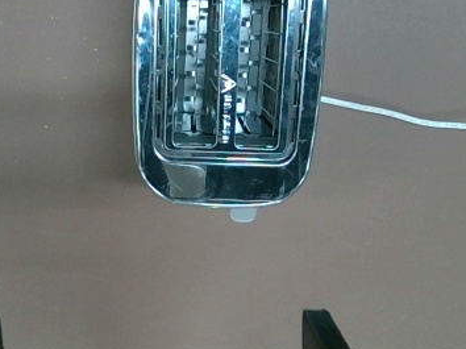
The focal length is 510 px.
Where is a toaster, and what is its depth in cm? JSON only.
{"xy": [232, 53], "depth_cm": 41.2}
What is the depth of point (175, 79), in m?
0.43
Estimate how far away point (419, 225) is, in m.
0.63
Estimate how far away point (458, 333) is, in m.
0.66
